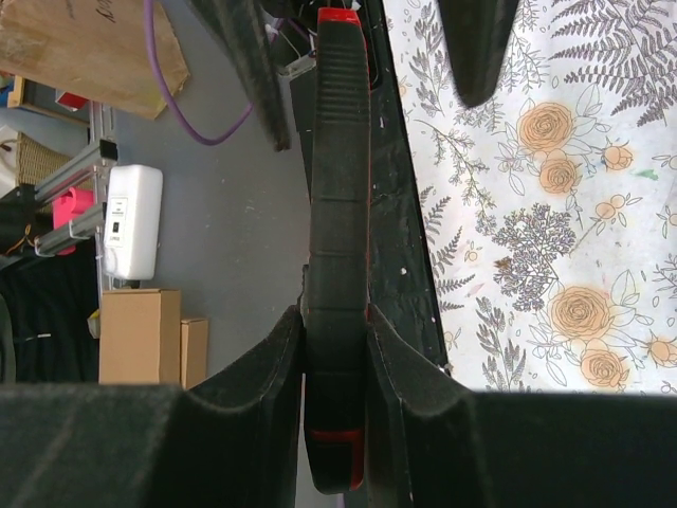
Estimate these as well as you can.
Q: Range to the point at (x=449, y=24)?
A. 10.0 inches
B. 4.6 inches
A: B. 4.6 inches
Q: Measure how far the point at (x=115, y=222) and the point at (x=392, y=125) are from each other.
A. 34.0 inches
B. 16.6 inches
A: B. 16.6 inches
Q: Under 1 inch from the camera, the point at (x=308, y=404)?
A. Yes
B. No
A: B. No
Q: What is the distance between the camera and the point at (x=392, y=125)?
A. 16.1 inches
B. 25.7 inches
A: A. 16.1 inches
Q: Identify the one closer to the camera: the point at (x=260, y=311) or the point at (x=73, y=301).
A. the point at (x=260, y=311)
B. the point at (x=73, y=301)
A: A. the point at (x=260, y=311)
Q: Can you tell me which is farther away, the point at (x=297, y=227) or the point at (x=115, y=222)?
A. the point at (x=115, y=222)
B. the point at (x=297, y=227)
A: A. the point at (x=115, y=222)
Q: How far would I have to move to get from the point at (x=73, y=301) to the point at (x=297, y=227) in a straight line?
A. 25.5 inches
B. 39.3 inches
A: A. 25.5 inches
